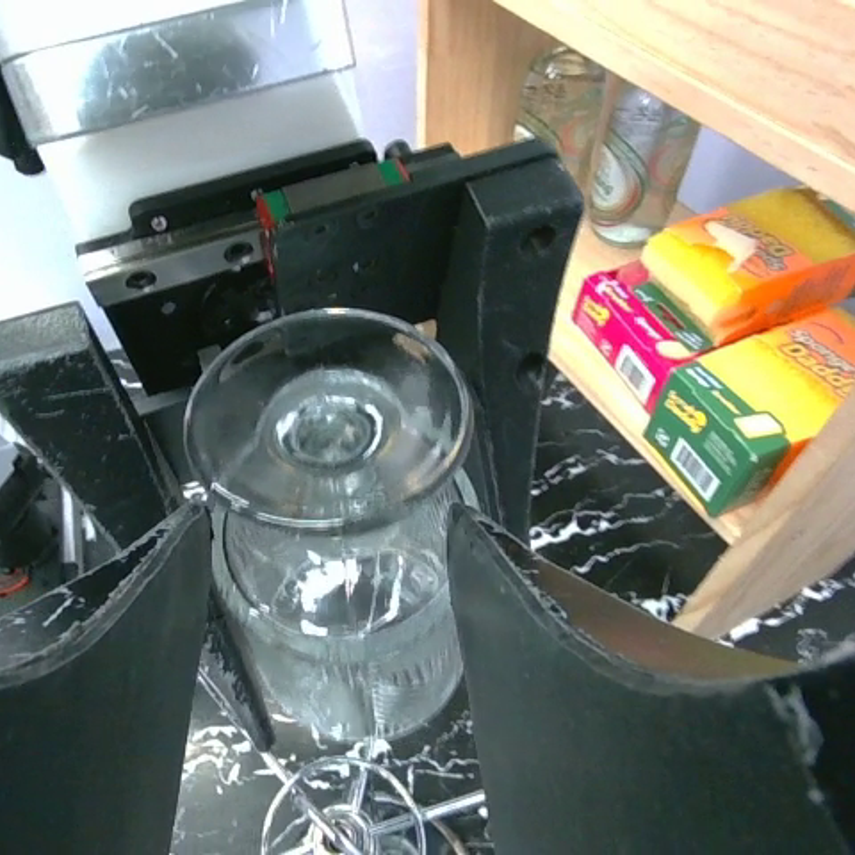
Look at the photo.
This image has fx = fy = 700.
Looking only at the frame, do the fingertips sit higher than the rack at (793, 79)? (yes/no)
no

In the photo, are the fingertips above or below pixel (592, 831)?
above

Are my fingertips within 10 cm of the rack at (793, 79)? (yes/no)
no

